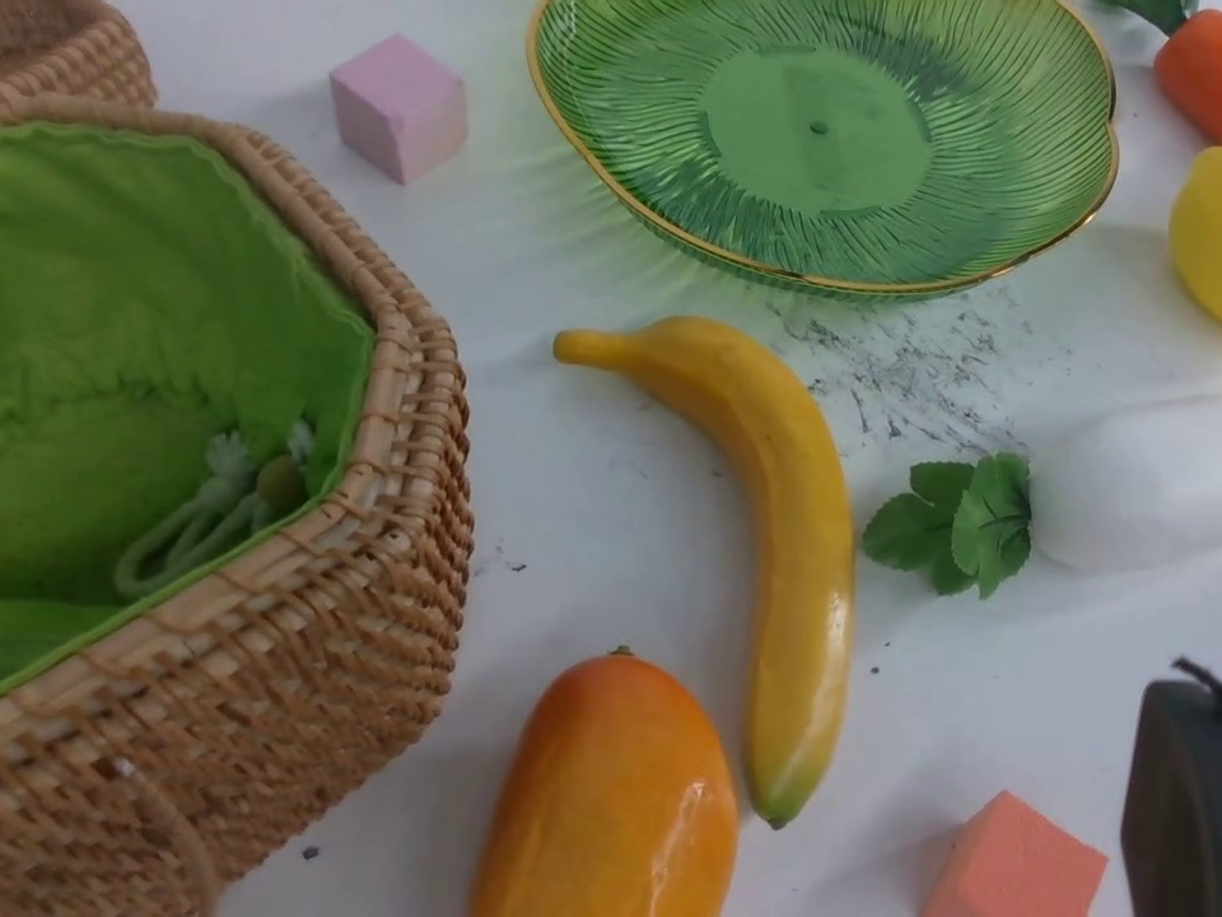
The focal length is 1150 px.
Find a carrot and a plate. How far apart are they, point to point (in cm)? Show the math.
Carrot: at (1209, 68), depth ≈ 56.2 cm
Plate: at (858, 144), depth ≈ 53.2 cm
Offset in the image plane ≈ 17.9 cm
Depth offset = 56.2 - 53.2 = 3.0 cm
Total distance = √(offset in the image plane² + depth offset²) = √(17.9² + 3.0²) = 18.1 cm
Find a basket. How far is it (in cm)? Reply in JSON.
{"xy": [140, 772], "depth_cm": 23.7}
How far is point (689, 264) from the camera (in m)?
0.468
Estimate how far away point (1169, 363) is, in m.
0.497
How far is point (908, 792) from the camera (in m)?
0.367
